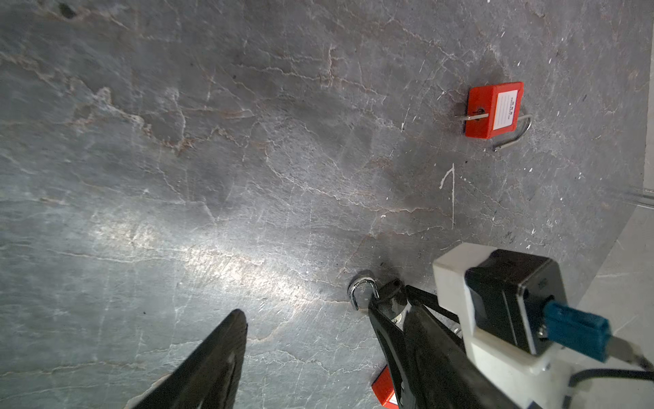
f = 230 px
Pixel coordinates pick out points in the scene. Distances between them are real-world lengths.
line length the point at (362, 37) to the point at (73, 255) - 0.187 m
Distance (the point at (343, 210), the point at (229, 72)) - 0.108 m
measured depth of the point at (73, 255) - 0.108 m
depth diff the point at (351, 77) - the point at (197, 193) - 0.022 m
the point at (229, 72) vs the point at (343, 210) nearer - the point at (229, 72)
